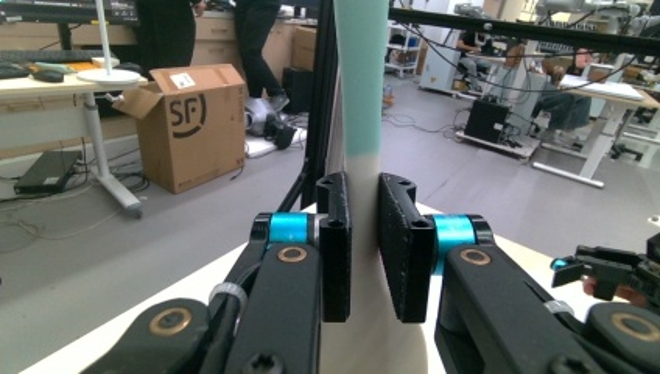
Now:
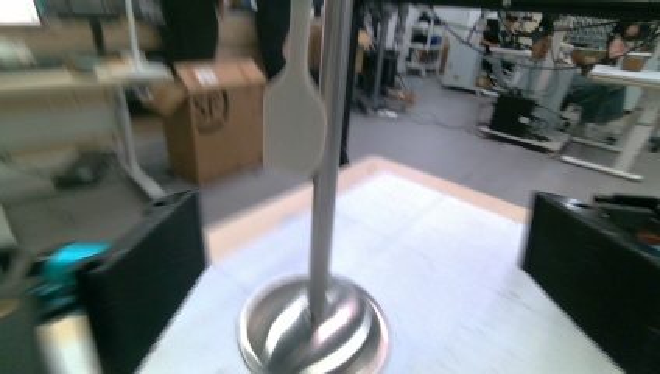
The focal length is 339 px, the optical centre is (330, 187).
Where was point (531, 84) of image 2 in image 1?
[505, 92]
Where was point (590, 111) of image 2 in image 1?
[559, 118]
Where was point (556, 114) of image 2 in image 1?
[528, 121]
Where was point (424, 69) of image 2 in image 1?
[401, 69]
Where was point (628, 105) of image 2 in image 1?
[592, 112]
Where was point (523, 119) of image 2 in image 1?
[497, 125]
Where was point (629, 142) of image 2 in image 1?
[594, 150]
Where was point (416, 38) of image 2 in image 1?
[394, 38]
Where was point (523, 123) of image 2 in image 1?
[497, 130]
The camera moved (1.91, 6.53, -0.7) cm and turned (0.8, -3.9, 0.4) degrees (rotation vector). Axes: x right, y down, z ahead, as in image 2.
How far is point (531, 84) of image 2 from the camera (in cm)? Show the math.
In image 1: (505, 92)
Lens distortion: small
Without the rotation = (505, 92) rotated by (-0.8, 3.9, -0.4) degrees = (534, 92)
Parallax in y = 92 − 84 = 8 px, too small to triangulate
Depth ≈ 297.2 cm
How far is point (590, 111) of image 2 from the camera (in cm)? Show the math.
In image 1: (559, 118)
Lens distortion: small
Without the rotation = (559, 118) rotated by (-0.8, 3.9, -0.4) degrees = (593, 118)
Parallax in y = 118 − 111 = 7 px, too small to triangulate
Depth ≈ 315.9 cm
